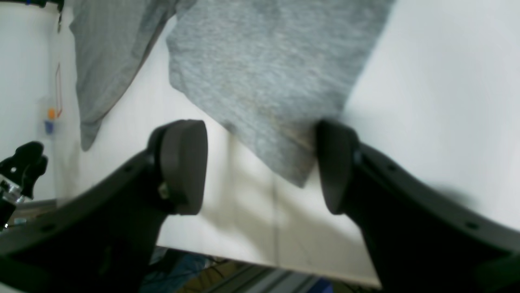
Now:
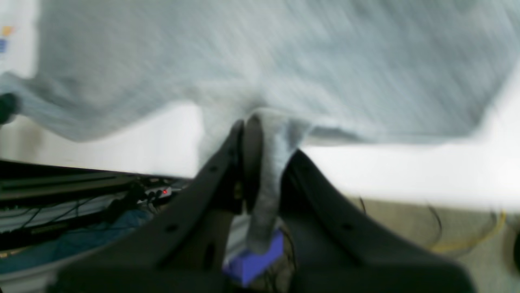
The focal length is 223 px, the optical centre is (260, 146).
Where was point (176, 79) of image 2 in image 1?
hidden
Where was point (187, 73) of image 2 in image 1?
hidden
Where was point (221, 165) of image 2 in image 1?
on the gripper
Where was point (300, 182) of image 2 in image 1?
on the gripper
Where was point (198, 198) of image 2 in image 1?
on the gripper
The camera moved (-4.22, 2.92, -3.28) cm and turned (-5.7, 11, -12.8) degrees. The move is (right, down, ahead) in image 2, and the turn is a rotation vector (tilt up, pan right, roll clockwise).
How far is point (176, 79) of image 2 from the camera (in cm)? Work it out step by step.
Match in image 1: hidden, so can't triangulate
Depth ~ 21.4 cm
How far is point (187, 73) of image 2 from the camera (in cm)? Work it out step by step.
Match in image 1: hidden, so can't triangulate
Depth ~ 20.9 cm
